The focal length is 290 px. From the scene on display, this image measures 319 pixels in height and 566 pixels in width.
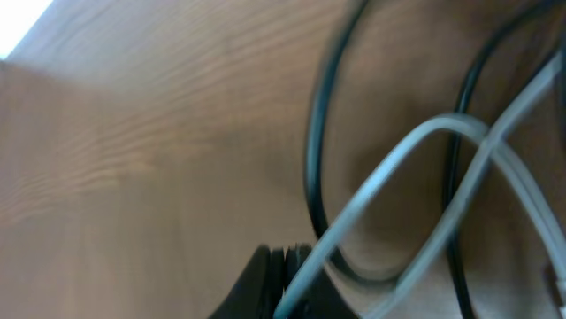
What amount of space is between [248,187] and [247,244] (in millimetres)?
37

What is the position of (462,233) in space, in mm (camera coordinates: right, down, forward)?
(77, 32, 124)

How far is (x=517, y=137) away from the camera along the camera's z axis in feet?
0.39

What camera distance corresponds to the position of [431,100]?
0.14m

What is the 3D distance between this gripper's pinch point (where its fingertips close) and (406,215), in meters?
0.07

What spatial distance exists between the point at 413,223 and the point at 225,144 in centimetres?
13.3

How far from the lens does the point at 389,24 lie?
6.02 inches

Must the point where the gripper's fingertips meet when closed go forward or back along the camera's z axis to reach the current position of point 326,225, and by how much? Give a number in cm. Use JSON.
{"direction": "forward", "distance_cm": 6.3}

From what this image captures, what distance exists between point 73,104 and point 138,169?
0.628 feet

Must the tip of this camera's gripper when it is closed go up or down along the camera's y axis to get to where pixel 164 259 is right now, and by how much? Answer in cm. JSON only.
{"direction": "down", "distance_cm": 4.6}

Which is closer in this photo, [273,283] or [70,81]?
[273,283]

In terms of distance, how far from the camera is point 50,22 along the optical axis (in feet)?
1.52

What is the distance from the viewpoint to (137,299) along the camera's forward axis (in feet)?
0.80

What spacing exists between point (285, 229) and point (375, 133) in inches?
2.99

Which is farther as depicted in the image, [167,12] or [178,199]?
[167,12]

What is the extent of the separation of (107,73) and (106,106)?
0.04 meters

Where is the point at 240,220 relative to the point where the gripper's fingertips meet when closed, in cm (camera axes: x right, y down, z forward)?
(-2.8, 0.6, 9.7)

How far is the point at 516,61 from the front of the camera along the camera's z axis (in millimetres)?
121

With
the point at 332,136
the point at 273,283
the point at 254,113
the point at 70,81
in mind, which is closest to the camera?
the point at 273,283

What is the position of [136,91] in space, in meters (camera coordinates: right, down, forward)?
(-0.149, -0.069, 0.287)

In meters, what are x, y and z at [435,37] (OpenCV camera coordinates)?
(0.074, -0.060, 0.139)

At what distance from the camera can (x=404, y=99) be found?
14.4cm

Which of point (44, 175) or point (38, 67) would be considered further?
point (38, 67)

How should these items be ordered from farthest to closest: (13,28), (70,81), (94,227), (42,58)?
(13,28) → (42,58) → (70,81) → (94,227)

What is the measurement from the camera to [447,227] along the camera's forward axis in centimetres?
12.7

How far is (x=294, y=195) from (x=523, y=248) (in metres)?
0.11

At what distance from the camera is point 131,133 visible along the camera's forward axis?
0.28 metres
